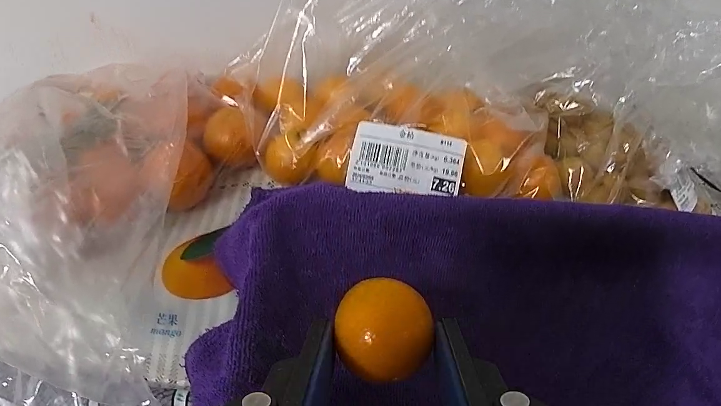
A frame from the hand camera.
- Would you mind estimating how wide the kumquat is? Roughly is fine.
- Just about 0.03 m.
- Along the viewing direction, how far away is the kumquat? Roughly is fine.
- 0.11 m, roughly.
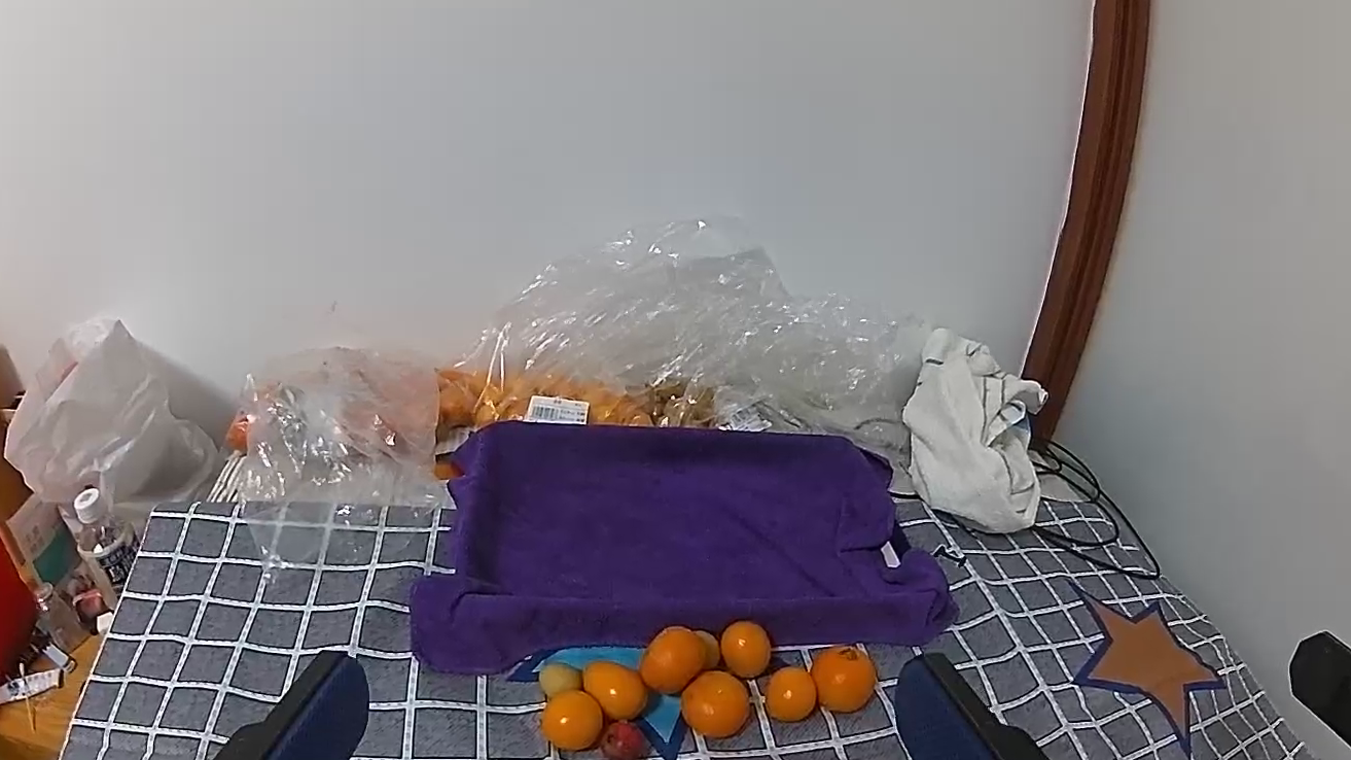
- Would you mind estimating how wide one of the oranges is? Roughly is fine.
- Just about 0.04 m.
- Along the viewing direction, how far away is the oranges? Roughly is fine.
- 0.34 m, roughly.
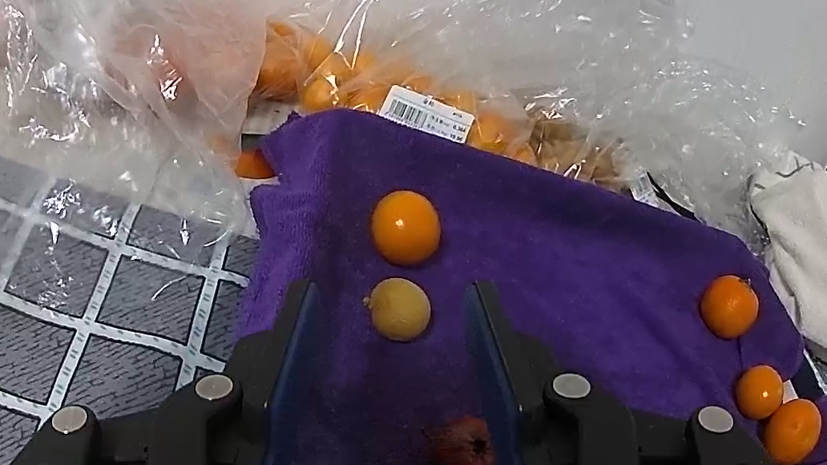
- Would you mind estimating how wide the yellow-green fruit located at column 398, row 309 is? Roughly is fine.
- Just about 0.03 m.
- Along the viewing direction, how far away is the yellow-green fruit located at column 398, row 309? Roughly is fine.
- 0.19 m, roughly.
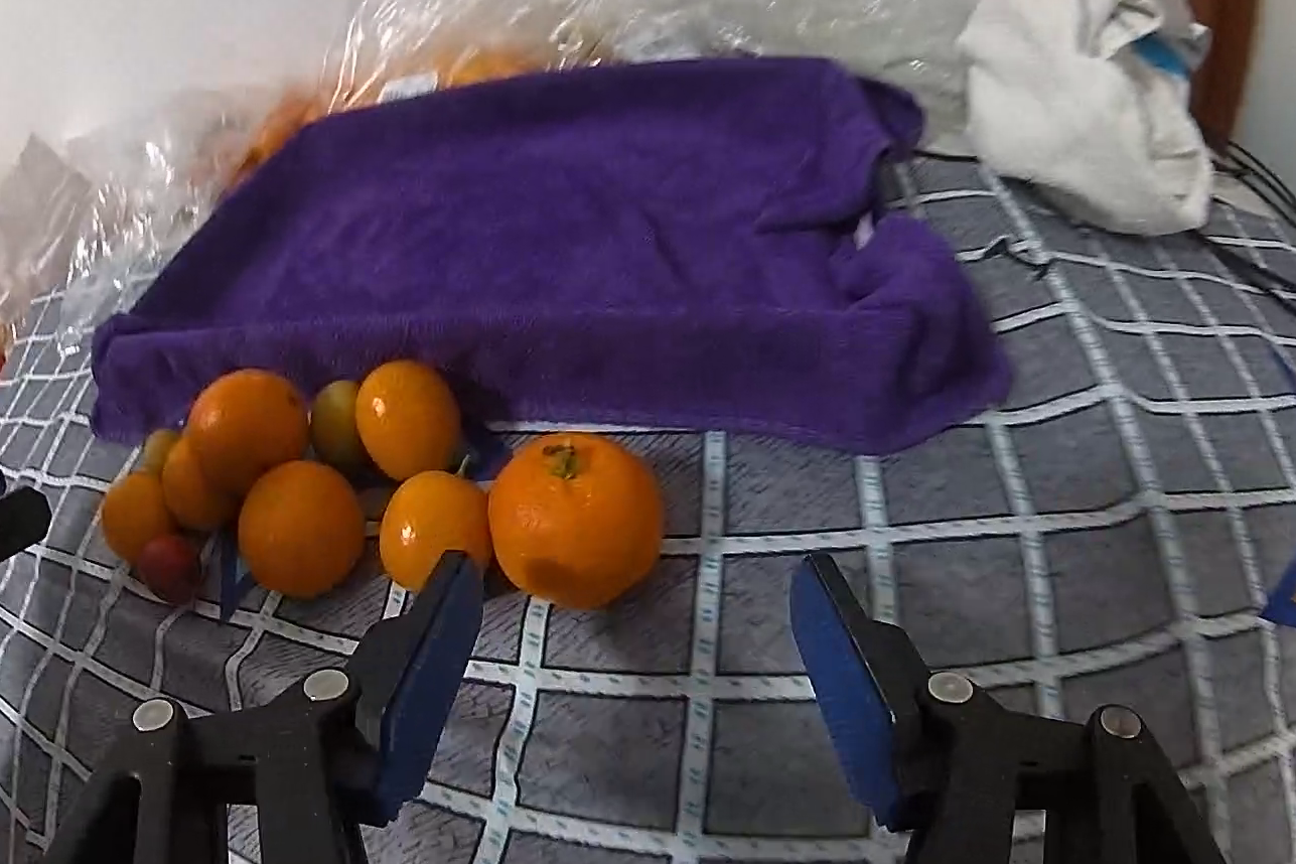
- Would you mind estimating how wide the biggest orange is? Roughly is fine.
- Just about 0.04 m.
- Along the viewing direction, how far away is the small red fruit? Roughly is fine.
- 0.16 m, roughly.
